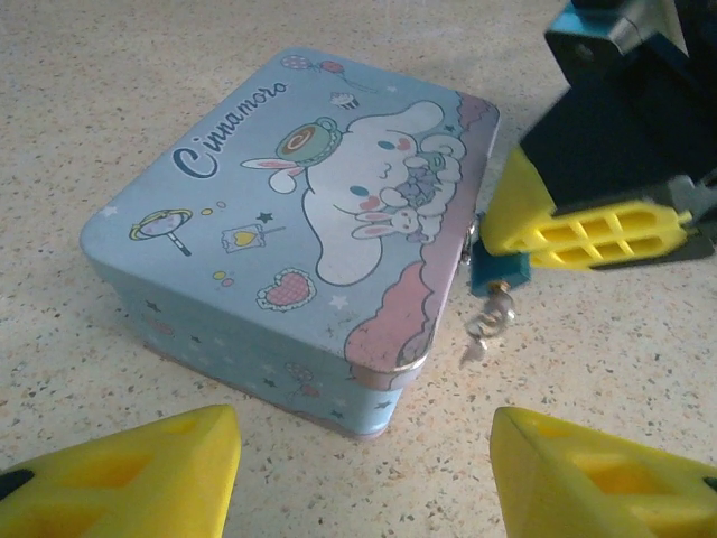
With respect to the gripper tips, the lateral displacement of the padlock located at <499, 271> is 2.1 in to the right.
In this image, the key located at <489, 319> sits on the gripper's right.
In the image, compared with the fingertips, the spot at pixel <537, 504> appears lower.
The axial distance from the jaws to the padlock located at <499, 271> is 3.5 in.
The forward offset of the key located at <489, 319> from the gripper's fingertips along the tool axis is 3.4 in.
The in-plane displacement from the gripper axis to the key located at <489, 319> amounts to 2.1 in to the right and 1.1 in down.
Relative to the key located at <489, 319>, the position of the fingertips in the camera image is lower.
